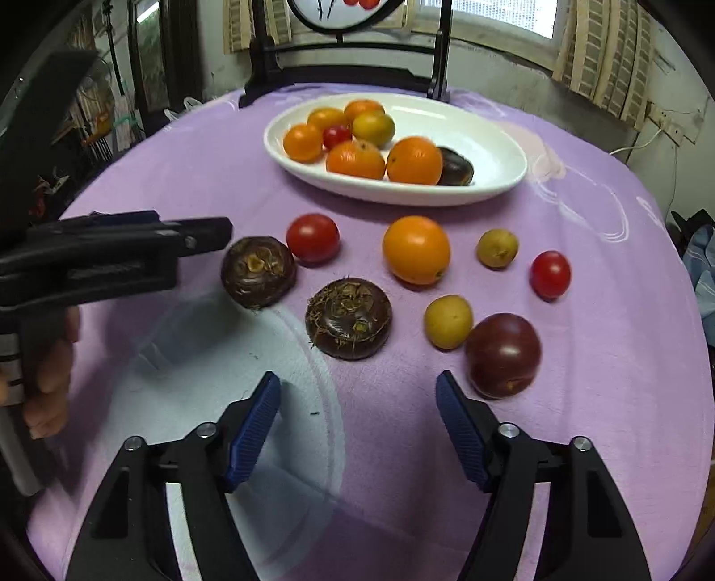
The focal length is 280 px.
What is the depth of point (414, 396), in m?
0.125
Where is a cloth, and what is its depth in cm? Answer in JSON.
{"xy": [358, 489], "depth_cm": 10.2}
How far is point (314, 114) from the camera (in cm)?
22.8
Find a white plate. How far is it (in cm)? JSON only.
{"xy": [497, 158], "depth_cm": 22.8}
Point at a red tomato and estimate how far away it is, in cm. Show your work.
Pixel: (313, 237)
Opposite edges: (286, 238), (339, 238)
Size in the image = 339 - 286 = 53 px
True size ≈ 3.1 cm
Depth = focal length · true size / size in the image = 280 · 3.1 / 53 = 16.4 cm
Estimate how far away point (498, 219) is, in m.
0.195
